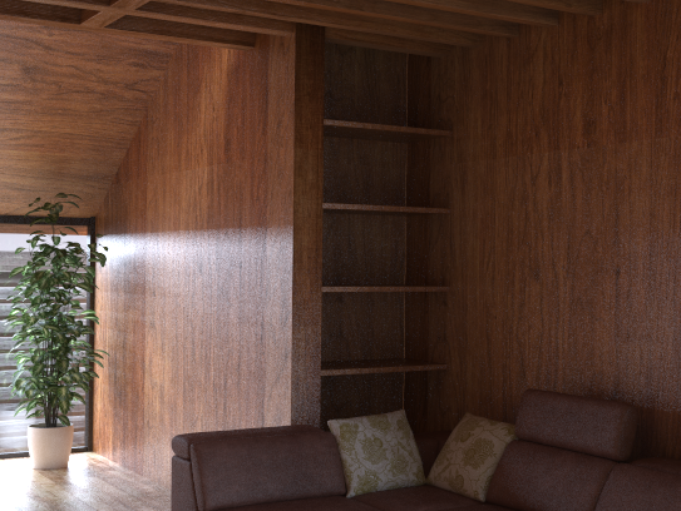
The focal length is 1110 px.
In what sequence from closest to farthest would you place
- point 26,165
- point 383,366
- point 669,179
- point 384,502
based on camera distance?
point 669,179 → point 384,502 → point 383,366 → point 26,165

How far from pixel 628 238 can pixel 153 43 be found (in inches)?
122

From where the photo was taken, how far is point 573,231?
15.0 feet

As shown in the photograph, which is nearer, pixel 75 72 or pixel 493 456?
pixel 493 456

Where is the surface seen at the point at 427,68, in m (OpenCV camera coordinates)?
(0.44, -0.94, 5.59)

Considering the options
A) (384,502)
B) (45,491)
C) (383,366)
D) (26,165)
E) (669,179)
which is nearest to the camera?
(669,179)

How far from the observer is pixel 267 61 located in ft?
17.2

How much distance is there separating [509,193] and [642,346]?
1074mm

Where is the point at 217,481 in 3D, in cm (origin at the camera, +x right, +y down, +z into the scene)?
(-47, 88, 438)

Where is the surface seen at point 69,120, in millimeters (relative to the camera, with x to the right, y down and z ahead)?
(-1560, -782, 6674)

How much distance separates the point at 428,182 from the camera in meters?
5.56

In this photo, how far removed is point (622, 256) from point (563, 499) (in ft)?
3.22

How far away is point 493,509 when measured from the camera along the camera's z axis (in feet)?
14.0

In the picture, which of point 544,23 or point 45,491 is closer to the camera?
point 544,23

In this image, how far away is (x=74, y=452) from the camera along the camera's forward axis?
756 centimetres

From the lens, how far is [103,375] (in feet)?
24.3

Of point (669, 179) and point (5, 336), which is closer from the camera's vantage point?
point (669, 179)

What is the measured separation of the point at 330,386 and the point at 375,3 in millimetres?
1953

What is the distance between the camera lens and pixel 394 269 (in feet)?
18.8

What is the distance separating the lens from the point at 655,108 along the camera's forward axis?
13.6ft

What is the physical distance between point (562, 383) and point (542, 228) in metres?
0.68

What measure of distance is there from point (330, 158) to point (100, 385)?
9.09ft

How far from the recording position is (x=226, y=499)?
14.3ft
